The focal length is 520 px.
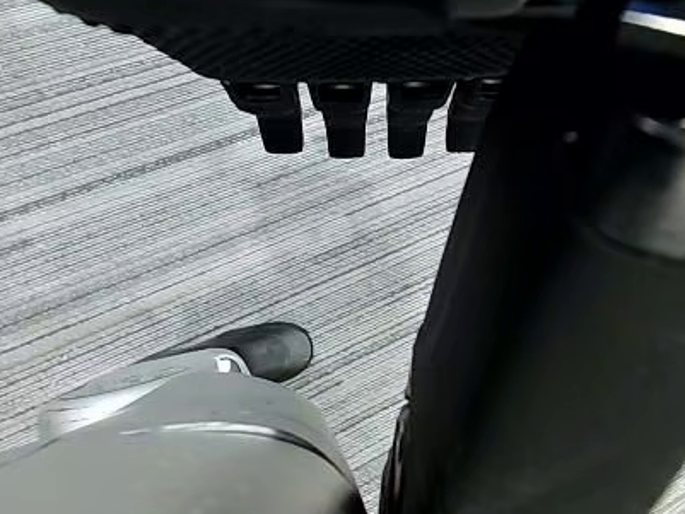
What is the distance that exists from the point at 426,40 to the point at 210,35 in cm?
2.8

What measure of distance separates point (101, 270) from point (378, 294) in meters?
0.309

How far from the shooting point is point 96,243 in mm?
579

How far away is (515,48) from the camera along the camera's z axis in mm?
65

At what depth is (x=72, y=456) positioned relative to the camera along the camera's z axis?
0.133 meters

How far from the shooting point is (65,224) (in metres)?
0.575

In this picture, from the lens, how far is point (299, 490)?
123 mm

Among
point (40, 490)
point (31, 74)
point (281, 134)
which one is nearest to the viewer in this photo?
point (40, 490)

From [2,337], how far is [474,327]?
2.043ft

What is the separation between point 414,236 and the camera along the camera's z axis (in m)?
0.645

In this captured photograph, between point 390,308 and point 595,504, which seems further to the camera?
point 390,308

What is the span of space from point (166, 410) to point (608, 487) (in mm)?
130

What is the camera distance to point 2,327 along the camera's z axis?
0.560 metres

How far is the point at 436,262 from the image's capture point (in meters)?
0.648

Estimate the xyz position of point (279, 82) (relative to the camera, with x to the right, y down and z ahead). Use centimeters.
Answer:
(-1.2, -3.2, 9.5)

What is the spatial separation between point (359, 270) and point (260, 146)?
7.50 inches

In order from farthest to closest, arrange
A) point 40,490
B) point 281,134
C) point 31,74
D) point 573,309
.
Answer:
point 31,74, point 281,134, point 40,490, point 573,309

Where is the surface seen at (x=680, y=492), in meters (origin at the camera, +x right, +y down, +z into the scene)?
(0.436, 0.302, 0.668)

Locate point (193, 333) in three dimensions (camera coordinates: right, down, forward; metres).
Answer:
(-0.164, 0.084, 0.594)

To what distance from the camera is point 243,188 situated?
610mm

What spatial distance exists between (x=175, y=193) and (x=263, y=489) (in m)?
0.521

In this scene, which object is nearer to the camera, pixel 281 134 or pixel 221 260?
pixel 281 134
